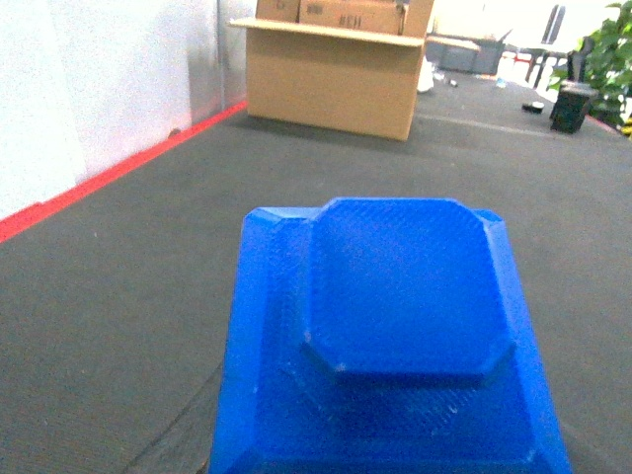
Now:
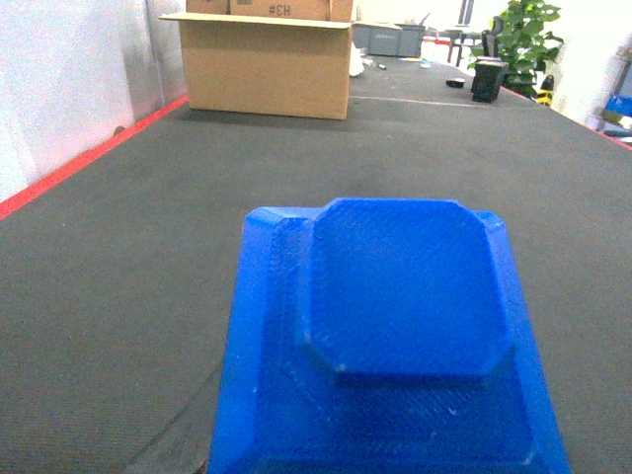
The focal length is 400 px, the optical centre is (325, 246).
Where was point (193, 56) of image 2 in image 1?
[256, 64]
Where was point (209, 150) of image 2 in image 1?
[258, 163]
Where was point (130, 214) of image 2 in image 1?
[164, 230]
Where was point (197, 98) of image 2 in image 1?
[257, 105]
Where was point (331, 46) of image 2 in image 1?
[400, 64]
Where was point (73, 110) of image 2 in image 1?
[130, 111]
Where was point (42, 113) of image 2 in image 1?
[99, 113]
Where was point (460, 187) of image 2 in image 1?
[527, 235]
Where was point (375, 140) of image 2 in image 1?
[436, 168]
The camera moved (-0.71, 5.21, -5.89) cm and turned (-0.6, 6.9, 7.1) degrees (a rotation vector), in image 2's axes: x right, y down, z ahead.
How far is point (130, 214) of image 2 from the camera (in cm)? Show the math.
Same point in image 1: (164, 230)
Lens distortion: small
Corrected for the turn = (164, 230) rotated by (0.6, -6.9, -7.1) degrees = (104, 249)
Parallax in y = 249 - 214 = 35 px
Pixels from centre = 249 - 246 = 3 px
Depth = (focal length · move down - pixels from centre · move ahead) / parallax = (400 · 5.21 - 3 · (-5.89)) / 35 = (2084 - (-17.67)) / 35 = 2101.67 / 35 = 60.0 cm
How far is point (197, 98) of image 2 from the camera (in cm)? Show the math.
Same point in image 1: (257, 105)
Lens distortion: small
Corrected for the turn = (257, 105) rotated by (0.6, -6.9, -7.1) degrees = (188, 109)
Parallax in y = 109 - 98 = 11 px
Pixels from centre = 109 - 246 = -137 px
Depth = (focal length · move down - pixels from centre · move ahead) / parallax = (400 · 5.21 - (-137) · (-5.89)) / 11 = (2084 - 806.93) / 11 = 1277.07 / 11 = 116.1 cm
